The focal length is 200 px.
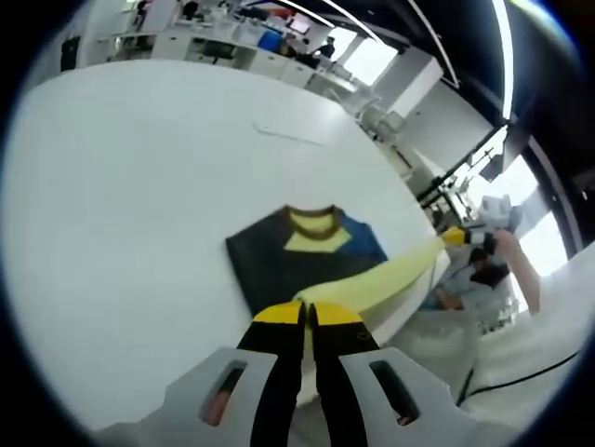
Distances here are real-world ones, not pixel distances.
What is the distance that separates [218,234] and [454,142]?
5.013m

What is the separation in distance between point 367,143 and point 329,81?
229.2 centimetres

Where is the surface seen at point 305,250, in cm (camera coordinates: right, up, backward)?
(0.0, -5.3, -32.6)

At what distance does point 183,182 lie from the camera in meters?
0.282

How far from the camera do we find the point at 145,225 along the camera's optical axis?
0.209 m

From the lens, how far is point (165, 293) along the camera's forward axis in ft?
0.600

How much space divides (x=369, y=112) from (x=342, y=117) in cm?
254.7

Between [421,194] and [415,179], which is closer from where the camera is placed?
[421,194]

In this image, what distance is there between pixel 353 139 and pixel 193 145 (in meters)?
0.715

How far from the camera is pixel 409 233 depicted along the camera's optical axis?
1.964 feet

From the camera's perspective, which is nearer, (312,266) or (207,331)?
(207,331)

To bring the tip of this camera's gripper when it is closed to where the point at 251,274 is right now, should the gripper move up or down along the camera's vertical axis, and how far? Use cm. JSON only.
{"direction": "down", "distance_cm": 2.3}

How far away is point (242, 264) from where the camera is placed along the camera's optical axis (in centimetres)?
25.1

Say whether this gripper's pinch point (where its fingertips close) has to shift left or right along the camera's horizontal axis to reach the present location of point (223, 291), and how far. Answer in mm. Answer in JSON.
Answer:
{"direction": "left", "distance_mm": 103}

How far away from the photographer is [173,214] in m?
0.244

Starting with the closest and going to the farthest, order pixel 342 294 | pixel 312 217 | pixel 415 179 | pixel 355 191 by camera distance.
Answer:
1. pixel 342 294
2. pixel 312 217
3. pixel 355 191
4. pixel 415 179

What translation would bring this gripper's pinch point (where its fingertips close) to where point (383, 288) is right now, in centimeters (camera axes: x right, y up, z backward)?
(8.1, -1.9, -5.5)

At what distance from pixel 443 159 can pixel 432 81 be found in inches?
75.65

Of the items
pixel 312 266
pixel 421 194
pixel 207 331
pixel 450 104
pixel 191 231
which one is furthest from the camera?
pixel 450 104

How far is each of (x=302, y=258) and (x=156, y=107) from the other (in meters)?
0.511

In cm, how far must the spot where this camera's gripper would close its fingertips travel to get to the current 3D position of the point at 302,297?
1.0

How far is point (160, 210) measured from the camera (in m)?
0.234

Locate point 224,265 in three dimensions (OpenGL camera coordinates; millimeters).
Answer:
(-110, -63, -248)

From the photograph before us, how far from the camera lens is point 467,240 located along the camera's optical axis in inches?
12.89

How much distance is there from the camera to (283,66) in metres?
1.812

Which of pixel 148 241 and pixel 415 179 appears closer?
pixel 148 241

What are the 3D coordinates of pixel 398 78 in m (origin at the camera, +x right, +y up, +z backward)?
(2.084, 3.145, -3.230)
